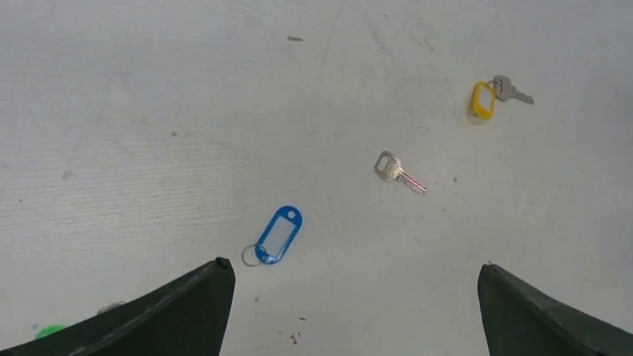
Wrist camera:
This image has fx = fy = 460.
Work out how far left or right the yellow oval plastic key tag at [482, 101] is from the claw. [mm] right 108
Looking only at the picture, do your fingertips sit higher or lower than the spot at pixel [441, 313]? higher
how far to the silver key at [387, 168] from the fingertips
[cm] 25.0
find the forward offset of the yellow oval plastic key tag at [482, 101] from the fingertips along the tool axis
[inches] 10.9
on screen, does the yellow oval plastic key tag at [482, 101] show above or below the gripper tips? above
